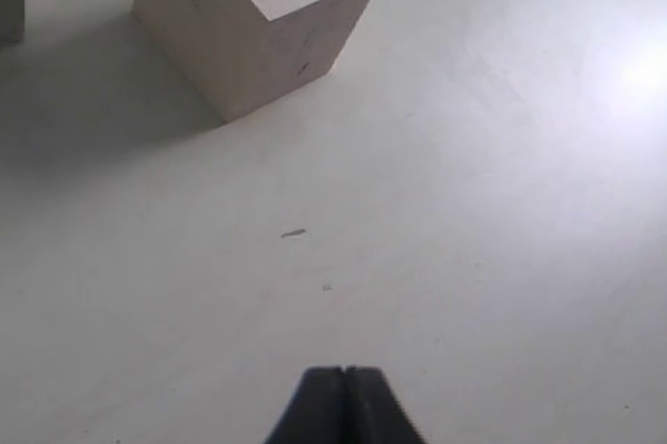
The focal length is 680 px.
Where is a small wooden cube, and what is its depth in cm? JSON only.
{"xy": [254, 13], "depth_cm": 29.3}
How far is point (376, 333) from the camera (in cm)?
33.6
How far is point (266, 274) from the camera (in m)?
0.326
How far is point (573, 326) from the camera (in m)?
0.385
